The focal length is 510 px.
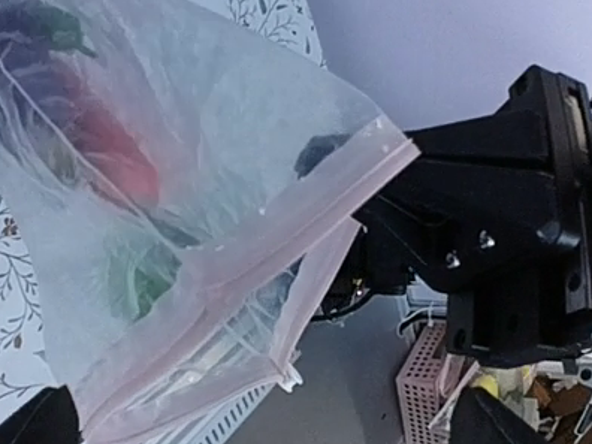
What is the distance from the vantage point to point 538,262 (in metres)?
0.15

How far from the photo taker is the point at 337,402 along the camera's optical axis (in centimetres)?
72.8

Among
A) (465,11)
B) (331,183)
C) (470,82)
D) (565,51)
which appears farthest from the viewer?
(470,82)

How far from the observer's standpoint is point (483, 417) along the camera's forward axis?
8.6 centimetres

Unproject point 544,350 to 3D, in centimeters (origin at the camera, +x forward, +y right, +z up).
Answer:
(15.1, 8.1, -4.4)

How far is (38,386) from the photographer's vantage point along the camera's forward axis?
1.193 feet

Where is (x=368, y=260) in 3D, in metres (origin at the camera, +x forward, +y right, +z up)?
(0.638, 0.091, -0.049)

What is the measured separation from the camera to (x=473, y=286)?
0.589 ft

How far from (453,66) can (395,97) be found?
108mm

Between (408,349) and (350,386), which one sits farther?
(408,349)

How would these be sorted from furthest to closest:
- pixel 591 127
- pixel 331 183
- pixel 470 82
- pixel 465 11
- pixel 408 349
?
pixel 408 349, pixel 470 82, pixel 465 11, pixel 591 127, pixel 331 183

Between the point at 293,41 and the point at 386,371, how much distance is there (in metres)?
0.56

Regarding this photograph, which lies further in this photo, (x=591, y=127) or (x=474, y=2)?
(x=474, y=2)

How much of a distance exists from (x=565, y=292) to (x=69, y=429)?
0.15 m

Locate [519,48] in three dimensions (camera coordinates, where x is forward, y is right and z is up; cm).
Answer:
(62.4, 31.0, 22.8)

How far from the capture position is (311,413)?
674 millimetres

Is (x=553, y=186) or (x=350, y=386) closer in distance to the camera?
(x=553, y=186)

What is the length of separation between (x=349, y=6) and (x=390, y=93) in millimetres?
147

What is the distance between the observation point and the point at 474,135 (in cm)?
15.3

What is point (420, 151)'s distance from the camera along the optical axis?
0.15 m

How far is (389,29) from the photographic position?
0.70 m

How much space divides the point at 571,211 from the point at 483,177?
0.03 meters
